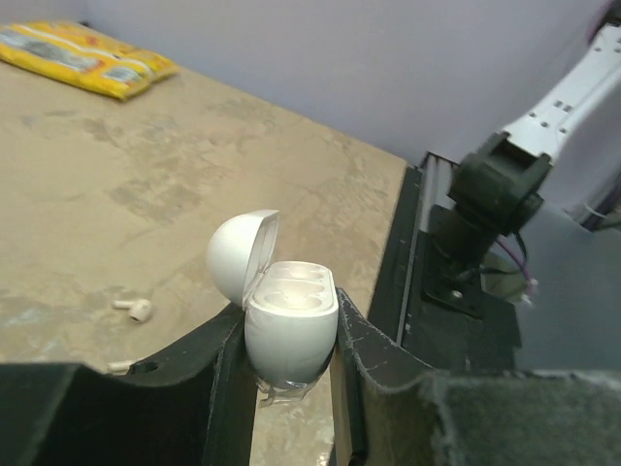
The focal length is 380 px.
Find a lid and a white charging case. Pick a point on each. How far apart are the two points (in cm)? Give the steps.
Lid: pixel (240, 249), depth ≈ 10.3 cm
White charging case: pixel (287, 300), depth ≈ 10.5 cm
Gap across the image ≈ 1.9 cm
Depth gap = 10.5 − 10.3 = 0.2 cm
Distance = √(gap across the image² + depth gap²) = √(1.9² + 0.2²) = 1.9 cm
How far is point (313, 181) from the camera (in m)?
0.527
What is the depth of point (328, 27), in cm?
63.3
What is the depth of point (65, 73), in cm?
52.5
